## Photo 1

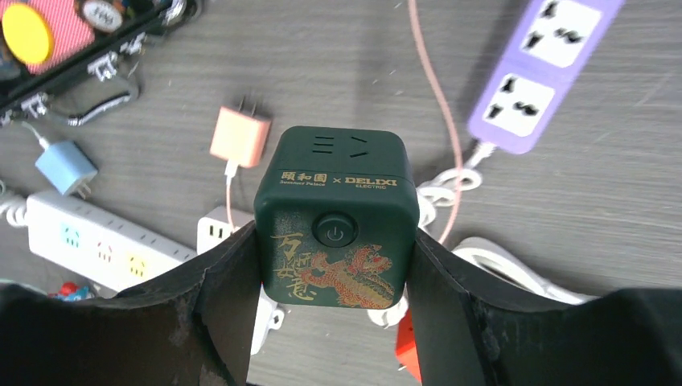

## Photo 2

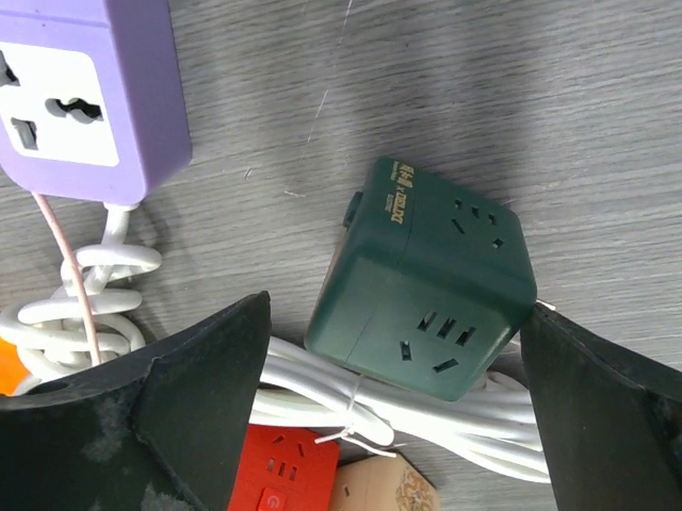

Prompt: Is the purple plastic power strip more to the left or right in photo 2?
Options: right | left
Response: left

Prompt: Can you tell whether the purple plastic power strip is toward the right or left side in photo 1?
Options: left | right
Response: right

